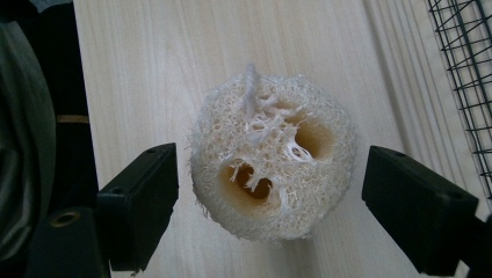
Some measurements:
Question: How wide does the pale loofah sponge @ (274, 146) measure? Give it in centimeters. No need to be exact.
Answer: ~6 cm.

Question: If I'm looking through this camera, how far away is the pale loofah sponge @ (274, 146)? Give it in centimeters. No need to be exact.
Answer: ~9 cm.

